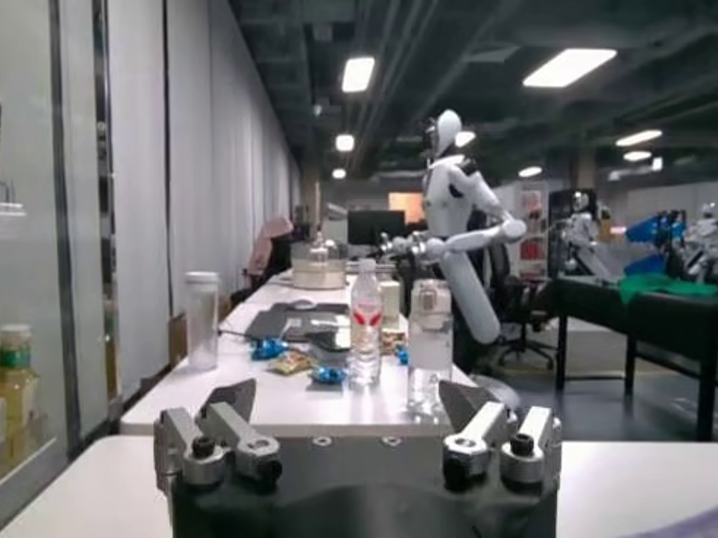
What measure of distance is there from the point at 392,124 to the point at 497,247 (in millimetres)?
4043

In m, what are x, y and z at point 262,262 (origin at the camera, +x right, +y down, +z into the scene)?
(-0.980, -0.065, 4.800)

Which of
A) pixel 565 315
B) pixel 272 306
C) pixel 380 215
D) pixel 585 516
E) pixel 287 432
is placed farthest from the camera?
pixel 380 215

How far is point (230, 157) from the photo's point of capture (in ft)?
16.05

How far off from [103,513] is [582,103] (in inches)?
351.10

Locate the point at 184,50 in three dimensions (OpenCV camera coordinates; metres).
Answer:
(-1.308, -1.636, 3.521)

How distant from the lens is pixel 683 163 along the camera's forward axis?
7893 mm

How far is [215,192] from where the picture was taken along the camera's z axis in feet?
14.09

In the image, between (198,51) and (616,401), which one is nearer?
(616,401)

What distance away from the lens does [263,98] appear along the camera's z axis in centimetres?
732.2

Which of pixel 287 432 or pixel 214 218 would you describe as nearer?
pixel 287 432

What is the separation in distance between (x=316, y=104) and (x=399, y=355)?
24.238ft

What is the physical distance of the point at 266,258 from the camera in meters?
4.80

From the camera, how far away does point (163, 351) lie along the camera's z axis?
285.9 centimetres

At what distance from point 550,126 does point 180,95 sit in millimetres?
6463

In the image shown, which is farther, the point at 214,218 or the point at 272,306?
the point at 214,218

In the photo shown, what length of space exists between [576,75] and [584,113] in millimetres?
1922

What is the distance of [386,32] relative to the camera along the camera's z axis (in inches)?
228.15

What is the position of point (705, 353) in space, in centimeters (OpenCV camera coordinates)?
(148.5, 36.3, 218.9)

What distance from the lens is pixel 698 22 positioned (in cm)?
558.2

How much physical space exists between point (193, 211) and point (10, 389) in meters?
3.13

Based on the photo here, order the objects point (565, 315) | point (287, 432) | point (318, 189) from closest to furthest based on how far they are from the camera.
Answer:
point (287, 432), point (565, 315), point (318, 189)

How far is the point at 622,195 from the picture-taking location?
8.04 meters
